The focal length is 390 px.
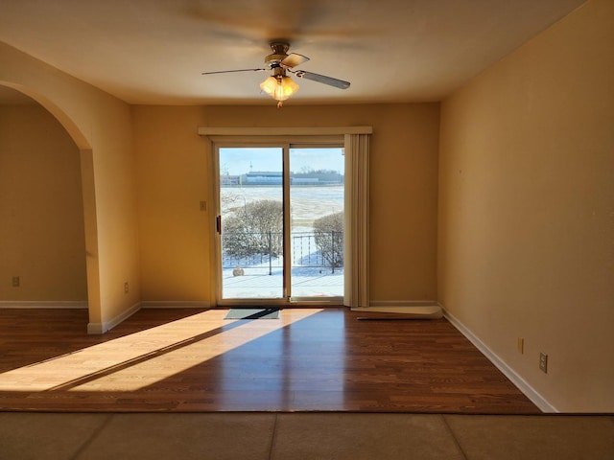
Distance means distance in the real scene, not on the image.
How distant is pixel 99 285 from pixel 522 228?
3.87 meters

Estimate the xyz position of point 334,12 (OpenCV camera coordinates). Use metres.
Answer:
(0.16, -1.24, 2.22)

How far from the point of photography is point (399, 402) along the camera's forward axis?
2.62 m

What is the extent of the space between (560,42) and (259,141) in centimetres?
318

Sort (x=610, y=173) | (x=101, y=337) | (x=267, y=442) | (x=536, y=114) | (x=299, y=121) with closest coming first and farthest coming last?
(x=267, y=442), (x=610, y=173), (x=536, y=114), (x=101, y=337), (x=299, y=121)

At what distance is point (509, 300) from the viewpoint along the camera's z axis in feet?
9.81

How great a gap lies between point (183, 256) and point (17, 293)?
6.81ft

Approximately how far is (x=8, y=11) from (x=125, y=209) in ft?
8.31

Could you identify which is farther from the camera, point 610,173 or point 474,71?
point 474,71

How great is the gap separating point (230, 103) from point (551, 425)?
14.0ft

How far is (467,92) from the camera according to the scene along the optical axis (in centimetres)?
376

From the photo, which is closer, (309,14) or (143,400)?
(309,14)

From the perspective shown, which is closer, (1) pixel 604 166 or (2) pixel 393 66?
(1) pixel 604 166

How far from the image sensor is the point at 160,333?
392 centimetres

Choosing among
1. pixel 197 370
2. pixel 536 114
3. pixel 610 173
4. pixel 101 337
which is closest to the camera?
pixel 610 173

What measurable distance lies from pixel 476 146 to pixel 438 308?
1970mm

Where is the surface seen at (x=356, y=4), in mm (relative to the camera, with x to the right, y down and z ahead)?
(269, -1229, 2109)

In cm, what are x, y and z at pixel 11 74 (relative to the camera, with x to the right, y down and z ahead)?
(-211, -112, 278)

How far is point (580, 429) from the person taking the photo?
1.11 meters

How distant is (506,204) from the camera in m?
3.02

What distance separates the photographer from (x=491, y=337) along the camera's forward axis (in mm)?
3299

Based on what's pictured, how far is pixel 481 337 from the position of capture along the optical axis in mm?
3510

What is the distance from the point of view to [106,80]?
358cm
